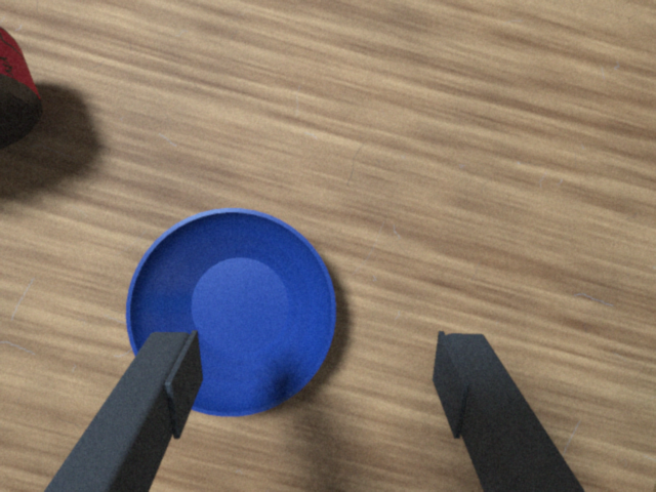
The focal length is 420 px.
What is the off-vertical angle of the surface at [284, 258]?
49°

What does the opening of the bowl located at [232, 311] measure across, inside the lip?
9.4 centimetres

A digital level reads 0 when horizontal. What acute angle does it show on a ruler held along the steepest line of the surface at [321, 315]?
51°

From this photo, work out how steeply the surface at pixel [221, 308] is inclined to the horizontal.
0°

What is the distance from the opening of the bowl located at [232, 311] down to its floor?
2.3 centimetres

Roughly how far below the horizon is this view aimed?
87°

